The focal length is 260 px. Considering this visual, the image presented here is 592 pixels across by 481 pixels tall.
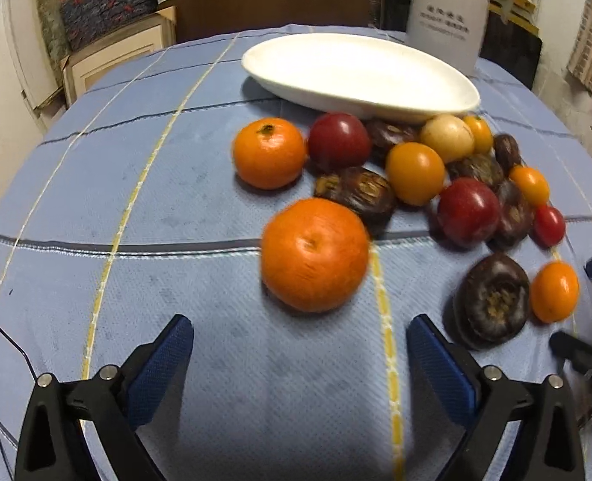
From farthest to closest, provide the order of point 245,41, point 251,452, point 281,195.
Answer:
point 245,41 > point 281,195 > point 251,452

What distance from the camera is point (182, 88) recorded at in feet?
0.887

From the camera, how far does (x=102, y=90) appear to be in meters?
0.325

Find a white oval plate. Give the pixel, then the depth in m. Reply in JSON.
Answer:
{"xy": [359, 76], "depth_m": 0.259}

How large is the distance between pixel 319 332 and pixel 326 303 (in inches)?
0.93

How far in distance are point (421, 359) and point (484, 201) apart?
87 millimetres

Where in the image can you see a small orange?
(555, 291)

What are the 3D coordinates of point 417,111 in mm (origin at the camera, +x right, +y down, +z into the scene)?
(86, -92, 156)

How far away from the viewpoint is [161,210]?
0.156 m

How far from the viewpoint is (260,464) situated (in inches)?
3.11

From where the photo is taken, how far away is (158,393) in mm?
73

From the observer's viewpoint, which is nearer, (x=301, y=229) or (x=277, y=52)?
(x=301, y=229)

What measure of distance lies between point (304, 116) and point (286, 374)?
19.7cm

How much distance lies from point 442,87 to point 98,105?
1.604ft

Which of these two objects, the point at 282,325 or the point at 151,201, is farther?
the point at 151,201

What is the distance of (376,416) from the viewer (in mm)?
90

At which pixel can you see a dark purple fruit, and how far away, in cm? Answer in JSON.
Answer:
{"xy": [492, 301], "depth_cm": 9.2}

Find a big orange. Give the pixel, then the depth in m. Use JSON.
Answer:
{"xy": [315, 254], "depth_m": 0.093}

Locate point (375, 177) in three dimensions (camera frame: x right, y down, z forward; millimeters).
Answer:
(44, -35, 138)

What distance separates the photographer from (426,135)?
0.161 meters

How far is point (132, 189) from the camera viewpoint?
0.558ft

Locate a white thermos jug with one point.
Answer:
(447, 10)
